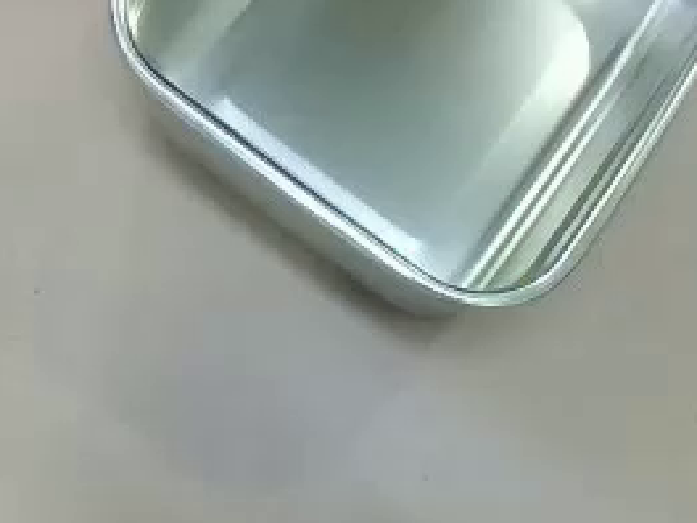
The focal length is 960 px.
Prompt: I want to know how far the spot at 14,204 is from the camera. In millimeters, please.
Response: It's roughly 249 millimeters from the lens.

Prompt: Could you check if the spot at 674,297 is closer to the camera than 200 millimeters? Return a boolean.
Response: False

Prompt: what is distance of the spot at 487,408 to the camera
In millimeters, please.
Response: Roughly 258 millimeters.

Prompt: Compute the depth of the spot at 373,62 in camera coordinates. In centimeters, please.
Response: 27.4 centimeters or so.

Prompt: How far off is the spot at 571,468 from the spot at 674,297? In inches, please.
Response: Approximately 2.5 inches.

